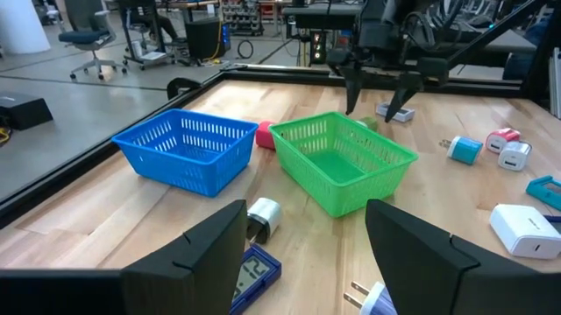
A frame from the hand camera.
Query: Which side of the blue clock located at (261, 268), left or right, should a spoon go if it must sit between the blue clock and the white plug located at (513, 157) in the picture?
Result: right
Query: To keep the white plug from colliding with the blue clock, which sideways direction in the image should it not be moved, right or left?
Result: left
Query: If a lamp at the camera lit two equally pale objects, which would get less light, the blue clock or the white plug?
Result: the white plug
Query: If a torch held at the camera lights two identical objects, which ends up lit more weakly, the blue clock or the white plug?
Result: the white plug
